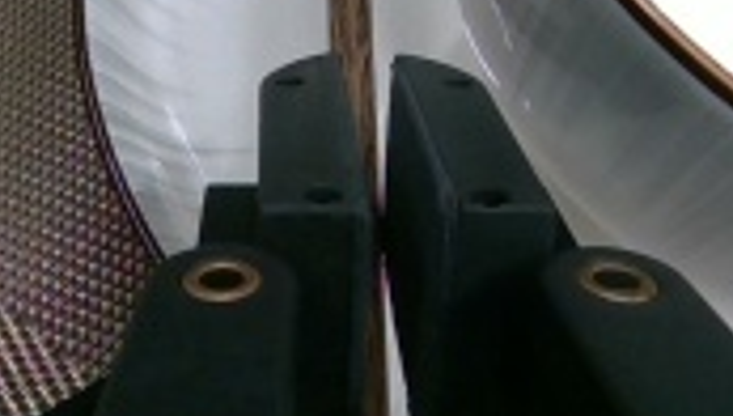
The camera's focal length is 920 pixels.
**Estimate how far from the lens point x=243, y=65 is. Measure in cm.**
15.1 cm

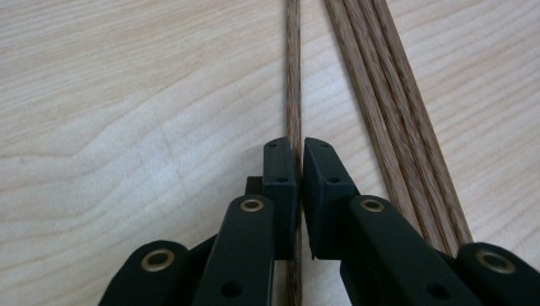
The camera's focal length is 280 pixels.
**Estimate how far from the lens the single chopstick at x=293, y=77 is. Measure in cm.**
12.5 cm

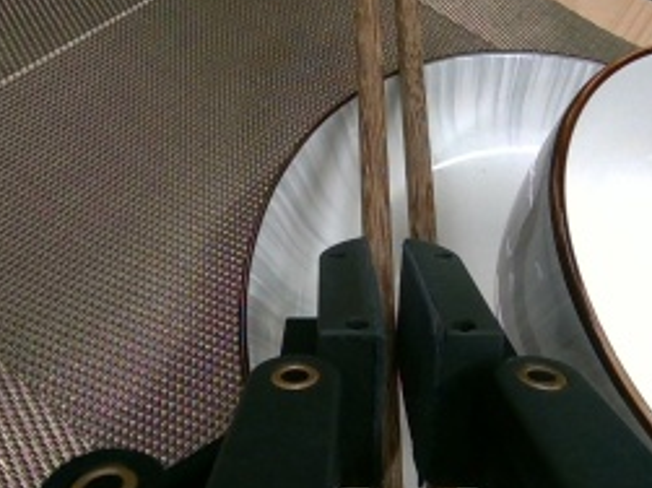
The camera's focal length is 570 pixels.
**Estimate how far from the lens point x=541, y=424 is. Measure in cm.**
6.2 cm

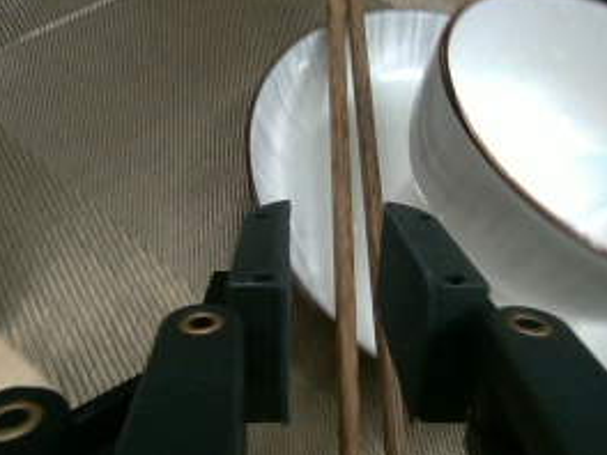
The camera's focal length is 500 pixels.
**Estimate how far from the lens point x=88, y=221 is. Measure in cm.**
17.4 cm

